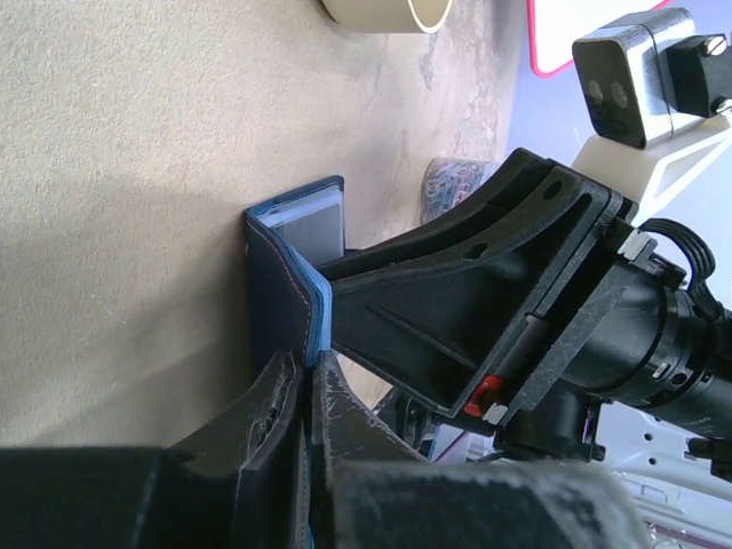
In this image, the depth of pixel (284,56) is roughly twenty centimetres.
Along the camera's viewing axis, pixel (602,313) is eighteen centimetres out.
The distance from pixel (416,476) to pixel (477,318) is sixteen centimetres.
